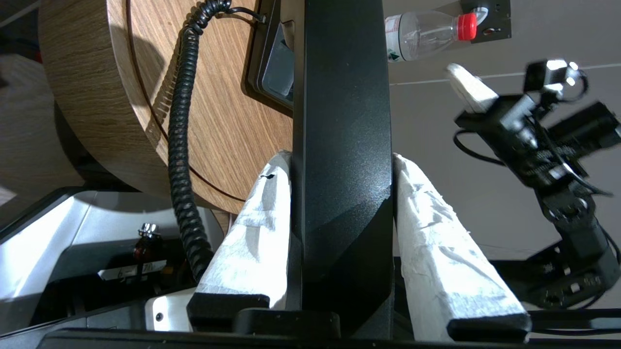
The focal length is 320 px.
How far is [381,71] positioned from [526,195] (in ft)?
2.99

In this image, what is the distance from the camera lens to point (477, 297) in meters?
0.06

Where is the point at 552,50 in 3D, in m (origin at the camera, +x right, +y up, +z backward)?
(0.627, 0.336, -0.819)

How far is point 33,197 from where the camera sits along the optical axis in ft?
2.25

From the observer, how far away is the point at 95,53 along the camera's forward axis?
0.26 meters

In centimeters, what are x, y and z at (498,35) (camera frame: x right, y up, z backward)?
(46.1, 35.7, -78.0)

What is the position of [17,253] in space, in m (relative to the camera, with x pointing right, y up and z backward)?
(-0.420, -0.106, -0.447)

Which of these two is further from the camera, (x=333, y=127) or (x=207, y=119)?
(x=207, y=119)

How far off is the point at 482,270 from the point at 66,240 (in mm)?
620

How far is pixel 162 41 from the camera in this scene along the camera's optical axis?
286mm

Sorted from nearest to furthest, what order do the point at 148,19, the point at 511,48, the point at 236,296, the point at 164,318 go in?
the point at 236,296, the point at 148,19, the point at 164,318, the point at 511,48

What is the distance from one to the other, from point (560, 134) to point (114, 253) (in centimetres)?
70.4

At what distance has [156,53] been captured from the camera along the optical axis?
0.28 m

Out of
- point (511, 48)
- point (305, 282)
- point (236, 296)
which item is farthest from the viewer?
point (511, 48)

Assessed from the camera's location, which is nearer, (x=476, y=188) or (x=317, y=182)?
(x=317, y=182)

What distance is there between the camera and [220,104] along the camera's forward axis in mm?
353

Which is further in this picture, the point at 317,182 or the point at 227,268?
the point at 317,182

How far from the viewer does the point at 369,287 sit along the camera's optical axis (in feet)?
0.31

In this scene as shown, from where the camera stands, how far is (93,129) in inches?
12.09

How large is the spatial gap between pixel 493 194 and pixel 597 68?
41.4 centimetres

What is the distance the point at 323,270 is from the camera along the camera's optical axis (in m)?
0.09

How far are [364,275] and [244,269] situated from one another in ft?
0.13
